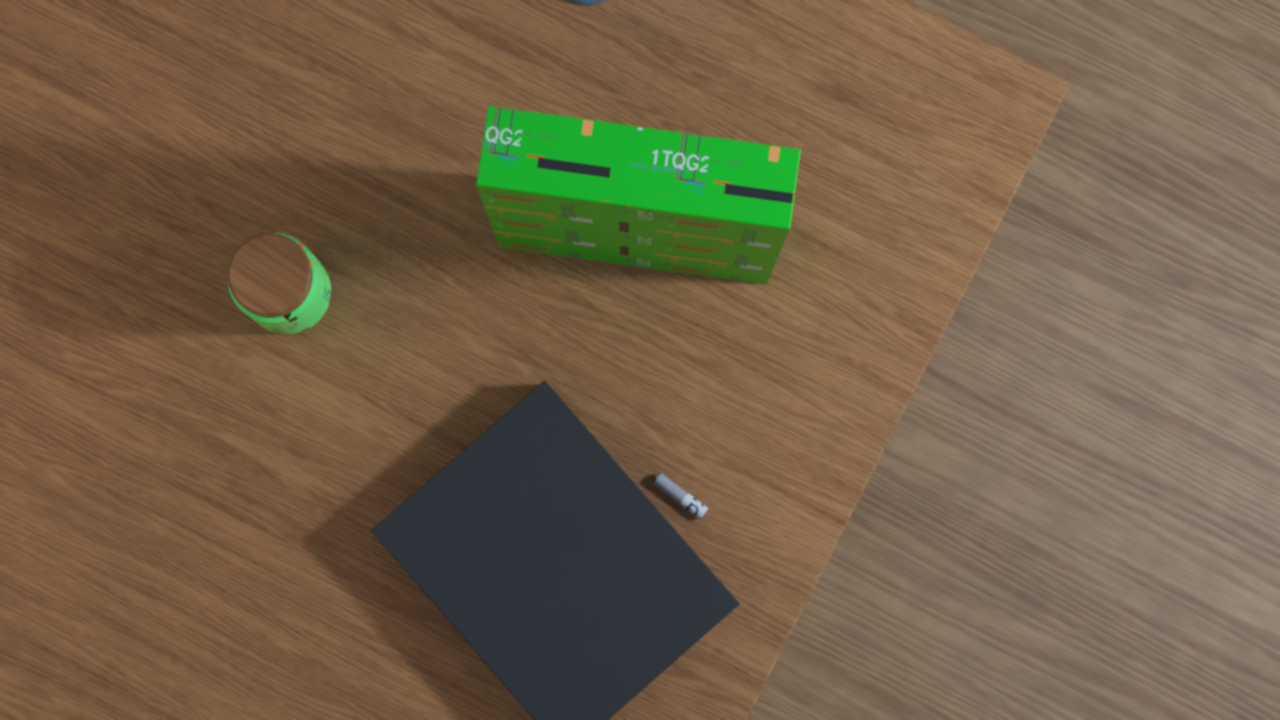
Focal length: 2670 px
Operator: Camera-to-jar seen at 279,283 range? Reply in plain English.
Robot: 1.89 m or so.
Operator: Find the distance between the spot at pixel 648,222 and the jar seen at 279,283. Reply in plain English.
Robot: approx 0.29 m
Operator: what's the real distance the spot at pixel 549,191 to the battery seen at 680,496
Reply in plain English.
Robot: They're about 0.35 m apart.
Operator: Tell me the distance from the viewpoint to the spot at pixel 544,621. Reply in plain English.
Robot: Depth: 1.94 m.
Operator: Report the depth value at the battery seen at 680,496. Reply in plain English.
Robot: The depth is 1.98 m.
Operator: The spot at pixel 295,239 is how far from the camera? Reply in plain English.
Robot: Around 1.91 m.
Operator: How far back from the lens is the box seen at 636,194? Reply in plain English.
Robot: 1.71 m, roughly.
